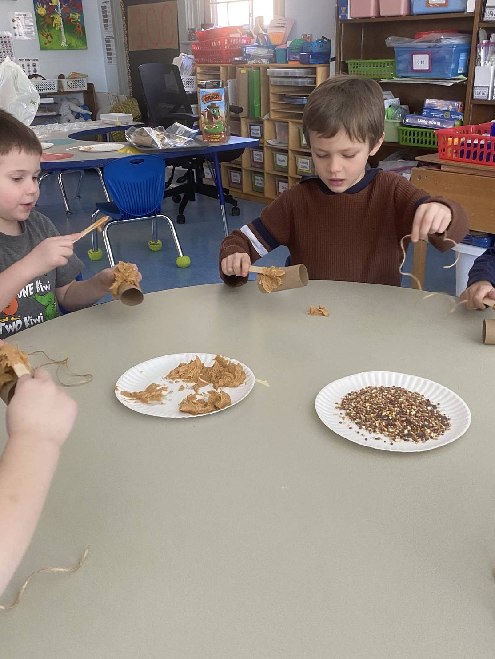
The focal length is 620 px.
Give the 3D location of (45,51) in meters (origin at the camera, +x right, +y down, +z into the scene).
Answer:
(-2.29, -3.15, 7.18)

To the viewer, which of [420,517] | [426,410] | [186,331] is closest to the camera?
[420,517]

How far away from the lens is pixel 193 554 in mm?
659

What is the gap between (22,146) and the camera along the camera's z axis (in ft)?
5.05

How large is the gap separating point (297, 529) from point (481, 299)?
756 millimetres

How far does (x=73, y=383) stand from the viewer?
1040 mm

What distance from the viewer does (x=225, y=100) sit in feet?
12.7

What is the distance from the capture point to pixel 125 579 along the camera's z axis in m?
0.63

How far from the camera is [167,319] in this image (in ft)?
4.29

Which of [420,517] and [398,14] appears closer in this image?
[420,517]

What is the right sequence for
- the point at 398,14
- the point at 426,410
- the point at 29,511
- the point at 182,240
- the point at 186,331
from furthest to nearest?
1. the point at 182,240
2. the point at 398,14
3. the point at 186,331
4. the point at 426,410
5. the point at 29,511

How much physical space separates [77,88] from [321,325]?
22.5ft

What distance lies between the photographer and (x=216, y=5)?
6101 millimetres

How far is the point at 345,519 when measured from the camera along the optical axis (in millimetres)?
702

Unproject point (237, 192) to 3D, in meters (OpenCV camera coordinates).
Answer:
(-0.09, -1.24, 5.66)

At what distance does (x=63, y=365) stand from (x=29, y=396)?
0.44m

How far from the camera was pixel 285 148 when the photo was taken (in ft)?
16.1

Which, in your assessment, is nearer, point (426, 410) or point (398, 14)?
point (426, 410)

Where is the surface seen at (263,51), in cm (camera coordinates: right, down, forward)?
(13, -217, 493)

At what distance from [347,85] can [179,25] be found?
552 cm

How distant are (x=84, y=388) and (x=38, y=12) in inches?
286

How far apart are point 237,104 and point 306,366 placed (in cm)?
461

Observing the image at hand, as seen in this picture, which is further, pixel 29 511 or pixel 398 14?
pixel 398 14
